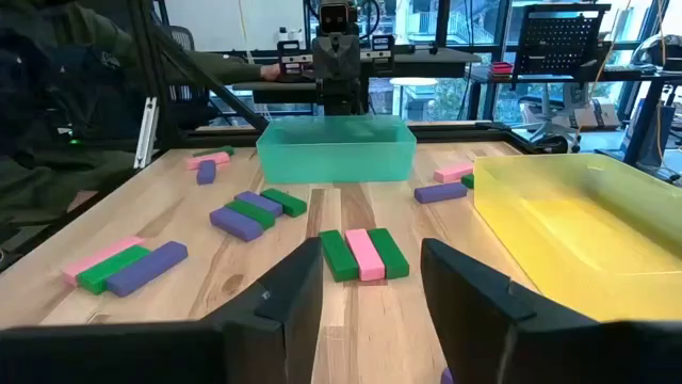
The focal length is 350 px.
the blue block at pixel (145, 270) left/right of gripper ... left
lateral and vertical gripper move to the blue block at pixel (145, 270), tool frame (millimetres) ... left 211; down 136
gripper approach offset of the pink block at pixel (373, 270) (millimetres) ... 195
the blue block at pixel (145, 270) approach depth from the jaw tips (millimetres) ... 195
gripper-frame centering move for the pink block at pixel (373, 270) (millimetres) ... right 15; down 135
